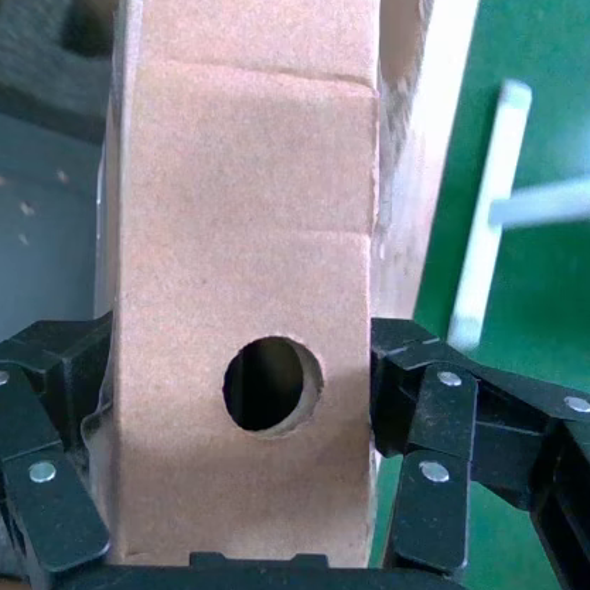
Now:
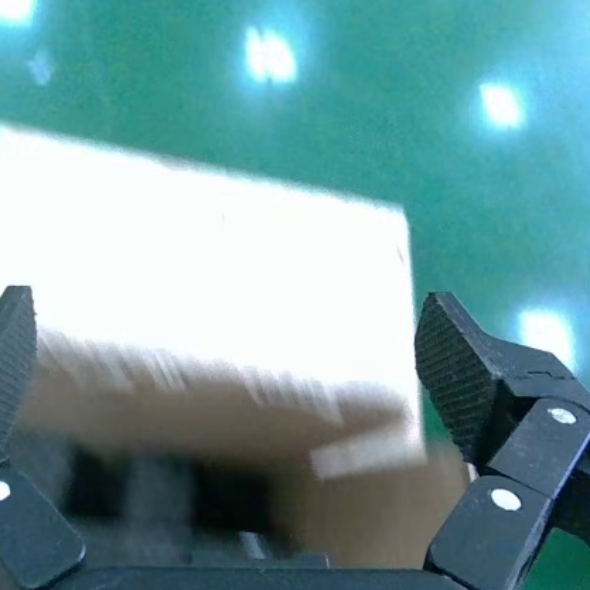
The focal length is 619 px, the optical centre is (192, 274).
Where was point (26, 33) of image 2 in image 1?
out of view
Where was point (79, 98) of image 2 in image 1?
out of view
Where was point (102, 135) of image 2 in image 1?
out of view
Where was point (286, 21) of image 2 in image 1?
out of view
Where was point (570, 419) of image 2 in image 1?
on the gripper
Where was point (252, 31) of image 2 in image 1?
out of view
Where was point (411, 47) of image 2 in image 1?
out of view
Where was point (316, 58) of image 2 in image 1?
out of view
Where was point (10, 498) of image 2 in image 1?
on the gripper
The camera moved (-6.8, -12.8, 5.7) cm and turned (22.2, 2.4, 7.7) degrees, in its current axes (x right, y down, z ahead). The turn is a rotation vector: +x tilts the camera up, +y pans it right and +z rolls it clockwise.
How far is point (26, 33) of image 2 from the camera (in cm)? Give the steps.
Same point in image 1: out of view, so can't triangulate
Depth by eye ≈ 50.2 cm
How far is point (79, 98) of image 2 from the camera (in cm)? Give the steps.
Same point in image 1: out of view, so can't triangulate
Depth by eye ≈ 49.0 cm
